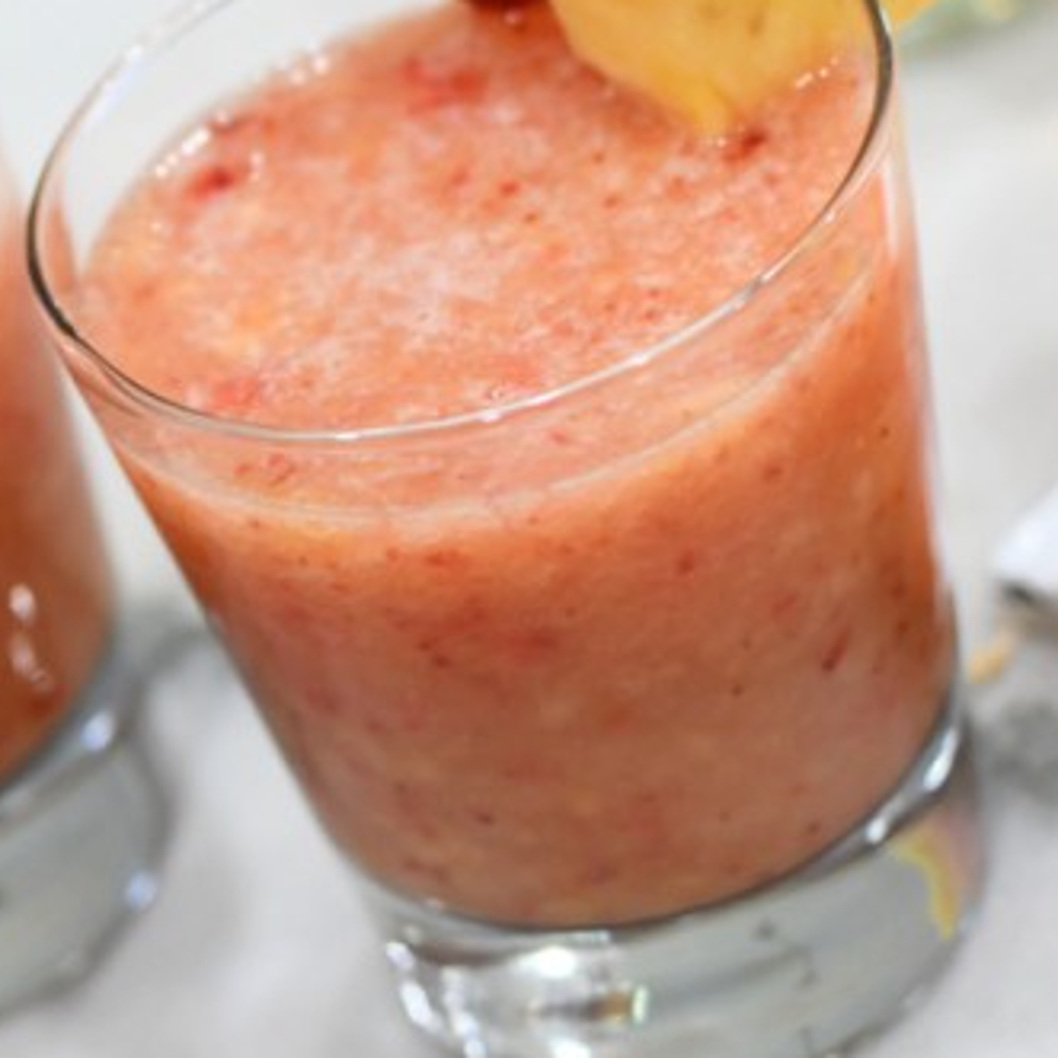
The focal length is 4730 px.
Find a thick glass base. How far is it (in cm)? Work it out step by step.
Position in the image: (714, 966)
Endpoints: (445, 1043), (982, 883)
Size in the image = sqrt((982 - 445)^2 + (1043 - 883)^2) = 560 px
Real size: about 5.8 cm
Distance from the camera = focal length * real size / size in the image = 4730 * 5.8 / 560 = 49.0 cm
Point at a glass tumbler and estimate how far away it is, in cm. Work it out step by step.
Position in the image: (551, 560)
Endpoints: (196, 4), (848, 1040)
Size in the image = sqrt((848 - 196)^2 + (1040 - 4)^2) = 1224 px
Real size: about 12.2 cm
Distance from the camera = focal length * real size / size in the image = 4730 * 12.2 / 1224 = 47.1 cm
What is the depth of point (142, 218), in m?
0.495
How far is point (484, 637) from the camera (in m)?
0.457
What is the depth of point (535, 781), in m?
0.472
